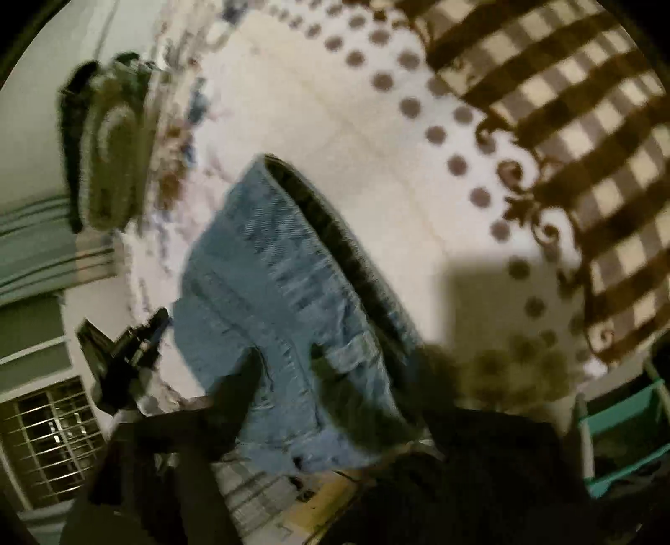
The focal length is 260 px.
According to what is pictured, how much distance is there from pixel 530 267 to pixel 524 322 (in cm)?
2.6

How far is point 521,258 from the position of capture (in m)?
0.093

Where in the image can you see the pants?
[284, 302]

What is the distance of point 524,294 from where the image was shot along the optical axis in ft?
0.313

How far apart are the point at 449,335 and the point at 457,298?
0.021 m

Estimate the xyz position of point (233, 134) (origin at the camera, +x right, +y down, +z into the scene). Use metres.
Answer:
(-0.076, -0.114, 0.162)

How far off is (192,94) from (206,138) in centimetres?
7.6

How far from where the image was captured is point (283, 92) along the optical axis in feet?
0.412

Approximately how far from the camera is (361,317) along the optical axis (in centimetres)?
12.8

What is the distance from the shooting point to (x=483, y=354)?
0.378 feet

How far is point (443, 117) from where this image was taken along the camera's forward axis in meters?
0.091

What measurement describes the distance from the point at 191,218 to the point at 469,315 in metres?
0.262

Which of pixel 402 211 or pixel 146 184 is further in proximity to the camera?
pixel 146 184

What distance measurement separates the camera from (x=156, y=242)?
0.357 meters

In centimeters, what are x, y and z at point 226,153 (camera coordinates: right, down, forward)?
(-8.5, -10.4, 17.3)

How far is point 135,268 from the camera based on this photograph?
60.3 cm

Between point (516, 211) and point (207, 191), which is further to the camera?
point (207, 191)
